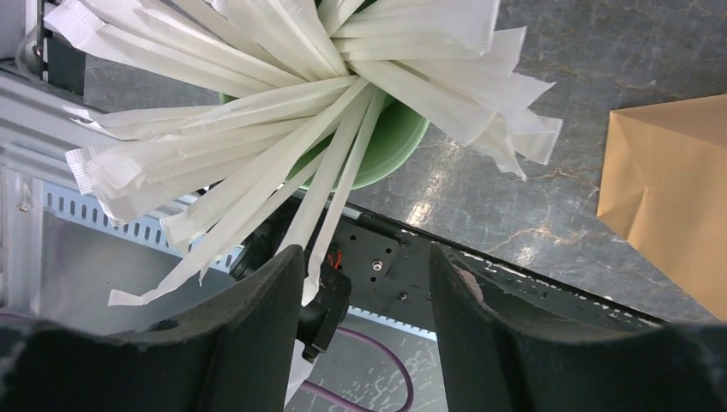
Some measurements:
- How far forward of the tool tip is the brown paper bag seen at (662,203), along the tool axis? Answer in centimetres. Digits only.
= 10
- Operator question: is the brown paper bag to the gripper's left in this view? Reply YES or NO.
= NO
